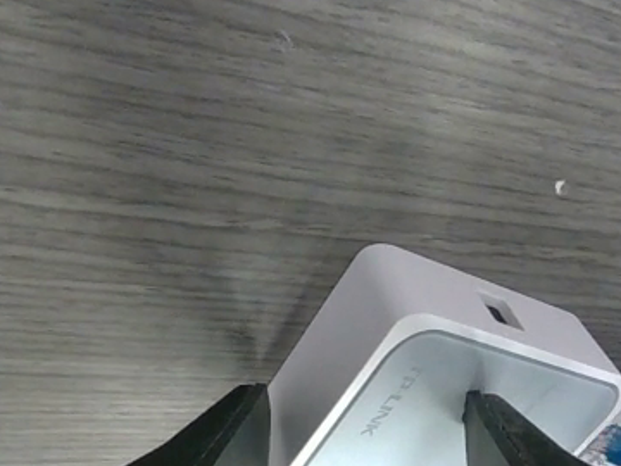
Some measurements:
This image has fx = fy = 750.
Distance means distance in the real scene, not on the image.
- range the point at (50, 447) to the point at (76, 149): 3 inches
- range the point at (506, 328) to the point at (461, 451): 1 inch
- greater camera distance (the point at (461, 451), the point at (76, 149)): The point at (461, 451)
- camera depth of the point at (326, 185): 5 inches
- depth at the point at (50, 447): 6 inches
